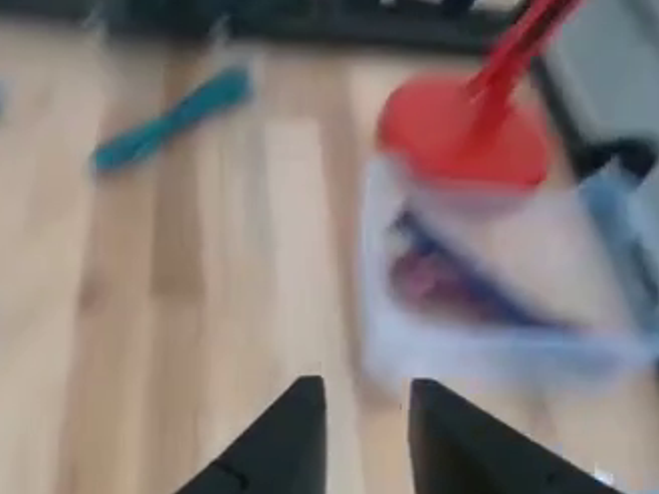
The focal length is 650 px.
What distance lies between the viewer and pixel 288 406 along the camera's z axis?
0.092m

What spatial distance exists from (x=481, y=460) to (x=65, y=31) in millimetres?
590

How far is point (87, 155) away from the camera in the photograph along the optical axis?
1.579ft

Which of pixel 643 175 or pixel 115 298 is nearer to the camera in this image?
pixel 115 298

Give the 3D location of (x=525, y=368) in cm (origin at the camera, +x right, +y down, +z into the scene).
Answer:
(12.1, 7.5, 40.2)

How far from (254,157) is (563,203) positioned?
24.0 cm

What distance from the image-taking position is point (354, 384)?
0.404m

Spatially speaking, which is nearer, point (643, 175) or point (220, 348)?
point (220, 348)

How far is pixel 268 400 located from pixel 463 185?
0.728 ft

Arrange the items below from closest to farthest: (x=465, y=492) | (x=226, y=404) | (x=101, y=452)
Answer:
1. (x=465, y=492)
2. (x=101, y=452)
3. (x=226, y=404)

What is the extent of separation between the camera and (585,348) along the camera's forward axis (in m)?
0.371

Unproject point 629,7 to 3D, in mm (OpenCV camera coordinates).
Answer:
(1204, -960, 2717)

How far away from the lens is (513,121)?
0.559 metres

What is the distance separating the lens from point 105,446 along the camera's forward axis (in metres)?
0.349

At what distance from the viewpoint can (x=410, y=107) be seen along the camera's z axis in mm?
545

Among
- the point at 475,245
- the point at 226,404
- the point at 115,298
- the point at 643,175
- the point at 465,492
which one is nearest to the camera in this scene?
the point at 465,492

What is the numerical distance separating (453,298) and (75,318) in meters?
0.248

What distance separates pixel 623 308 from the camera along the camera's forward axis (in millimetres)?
452

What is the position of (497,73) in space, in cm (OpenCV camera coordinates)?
(12.7, -13.1, 50.9)

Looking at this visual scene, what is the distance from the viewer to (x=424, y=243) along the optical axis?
46.1 centimetres

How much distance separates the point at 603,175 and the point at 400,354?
0.203 metres

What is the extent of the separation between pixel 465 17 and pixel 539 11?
0.649ft

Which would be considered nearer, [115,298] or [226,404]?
[226,404]
